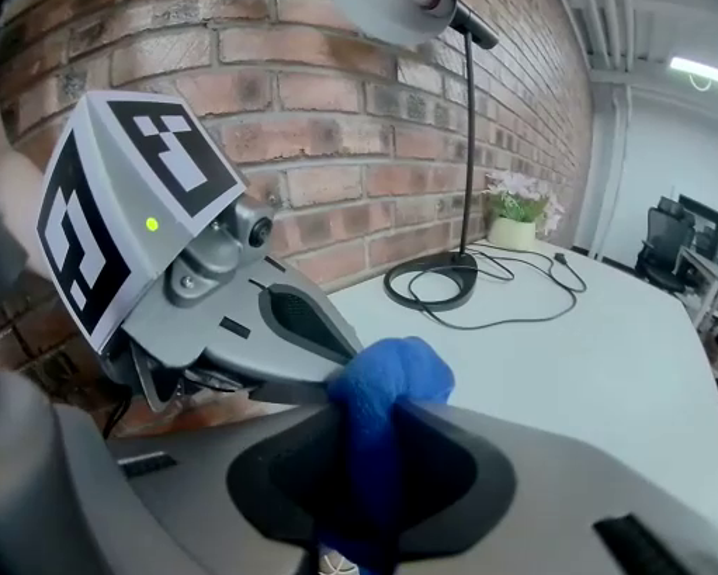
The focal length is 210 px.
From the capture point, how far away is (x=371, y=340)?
0.795ft

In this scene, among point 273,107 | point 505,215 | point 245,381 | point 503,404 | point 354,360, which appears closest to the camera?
point 245,381

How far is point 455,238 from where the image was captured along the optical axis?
482mm

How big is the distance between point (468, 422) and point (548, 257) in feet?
1.850

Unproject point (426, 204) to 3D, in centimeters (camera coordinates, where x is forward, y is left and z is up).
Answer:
(38.5, -13.0, 16.3)

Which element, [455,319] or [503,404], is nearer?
[503,404]

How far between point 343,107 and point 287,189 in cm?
13.5

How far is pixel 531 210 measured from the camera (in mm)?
414

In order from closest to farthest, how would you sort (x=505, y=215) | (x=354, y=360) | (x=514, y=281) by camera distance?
1. (x=354, y=360)
2. (x=514, y=281)
3. (x=505, y=215)

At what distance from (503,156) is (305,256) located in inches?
24.12

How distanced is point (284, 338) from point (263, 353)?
15 mm

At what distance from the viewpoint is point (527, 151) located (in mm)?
537

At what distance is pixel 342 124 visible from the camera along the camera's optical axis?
0.243 metres

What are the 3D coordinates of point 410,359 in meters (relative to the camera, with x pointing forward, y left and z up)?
(0.114, -0.029, -0.041)

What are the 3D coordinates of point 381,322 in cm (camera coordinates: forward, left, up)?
(26.9, -2.9, -4.6)

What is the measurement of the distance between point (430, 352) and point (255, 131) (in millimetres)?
282

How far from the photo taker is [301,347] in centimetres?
10.5

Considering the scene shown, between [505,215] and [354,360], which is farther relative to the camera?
[505,215]

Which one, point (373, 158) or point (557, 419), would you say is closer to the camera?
point (557, 419)

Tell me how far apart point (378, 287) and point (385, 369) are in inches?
9.74

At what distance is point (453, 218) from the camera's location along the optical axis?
1.466 feet

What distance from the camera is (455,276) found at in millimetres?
342

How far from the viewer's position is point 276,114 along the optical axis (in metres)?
0.200
